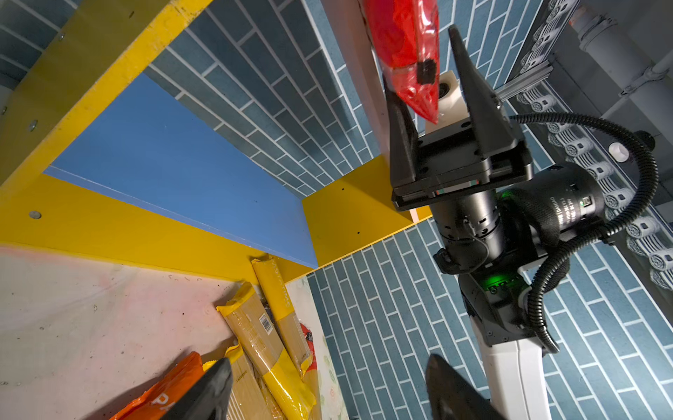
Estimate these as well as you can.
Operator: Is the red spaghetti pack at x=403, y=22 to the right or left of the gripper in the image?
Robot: Right.
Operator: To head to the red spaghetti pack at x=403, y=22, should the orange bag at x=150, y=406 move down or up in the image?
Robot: Up.
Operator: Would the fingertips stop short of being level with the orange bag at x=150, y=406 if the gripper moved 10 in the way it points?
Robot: Nope.
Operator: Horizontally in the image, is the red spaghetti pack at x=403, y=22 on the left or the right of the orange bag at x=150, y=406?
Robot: Right.
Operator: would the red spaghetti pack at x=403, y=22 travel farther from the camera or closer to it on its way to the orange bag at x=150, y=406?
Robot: Farther.
